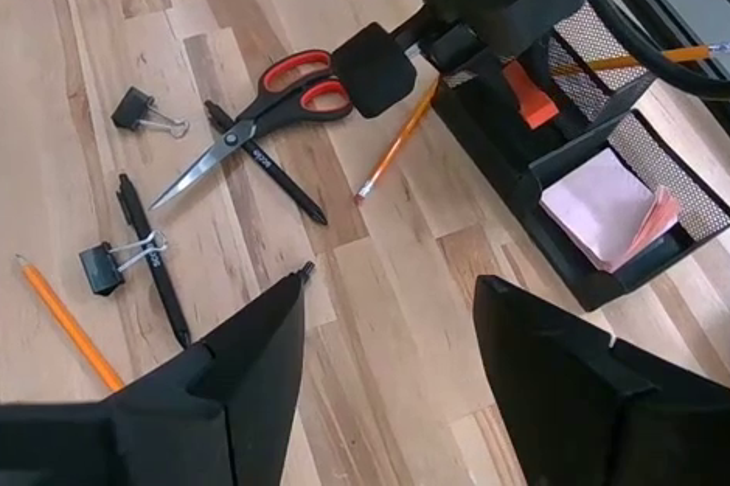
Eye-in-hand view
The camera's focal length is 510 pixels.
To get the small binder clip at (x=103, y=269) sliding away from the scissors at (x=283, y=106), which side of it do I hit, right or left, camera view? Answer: right
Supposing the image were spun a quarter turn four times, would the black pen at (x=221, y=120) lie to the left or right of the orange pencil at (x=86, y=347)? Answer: right
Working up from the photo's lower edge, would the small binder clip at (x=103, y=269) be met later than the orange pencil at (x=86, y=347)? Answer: yes
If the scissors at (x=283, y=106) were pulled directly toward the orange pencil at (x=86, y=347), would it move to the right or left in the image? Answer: left
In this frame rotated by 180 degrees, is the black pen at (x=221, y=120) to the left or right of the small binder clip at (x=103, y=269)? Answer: left
